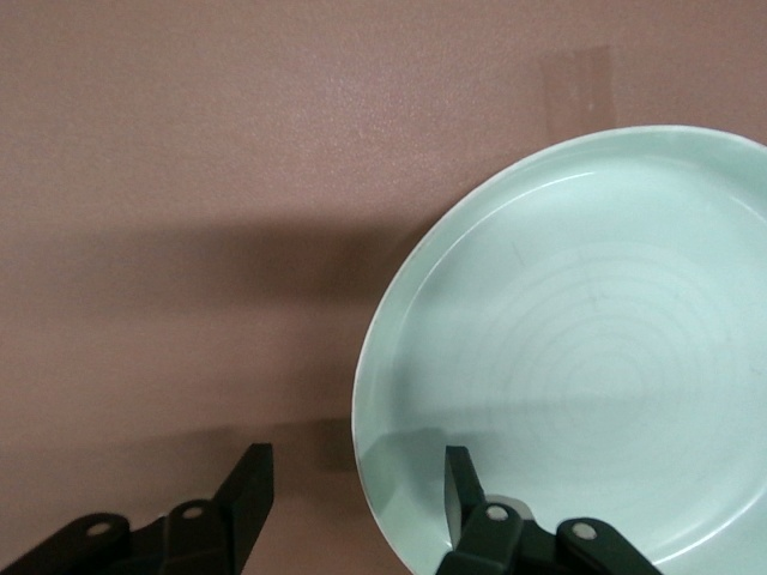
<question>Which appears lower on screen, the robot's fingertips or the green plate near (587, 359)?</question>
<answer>the robot's fingertips</answer>
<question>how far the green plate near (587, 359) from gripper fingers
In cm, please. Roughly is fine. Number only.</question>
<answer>9</answer>
